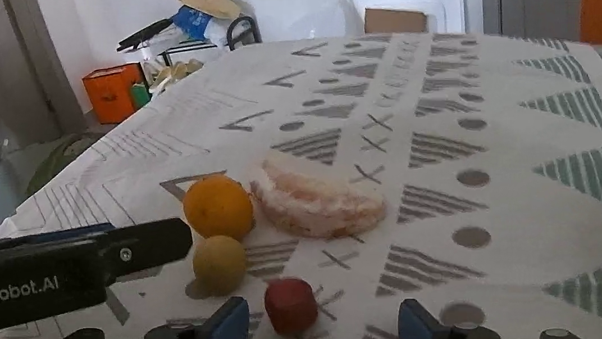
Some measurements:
Input: If motion from the segment's position to the yellow fruit near (219,265)'s position continued one more equal step, would it end up to the left or right of the yellow fruit near (219,265)?
Output: left
Input: If a loop walks image rows from top to bottom, which of the segment or the yellow fruit near (219,265) does it hit last?
Output: the yellow fruit
Input: Would nudging the segment rightward in the camera's view give it more room from the yellow fruit near (219,265)?
Output: yes
